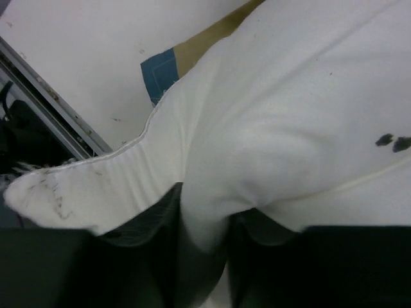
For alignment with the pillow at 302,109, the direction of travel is right.
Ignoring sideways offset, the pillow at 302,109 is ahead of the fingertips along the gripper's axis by 13 mm.
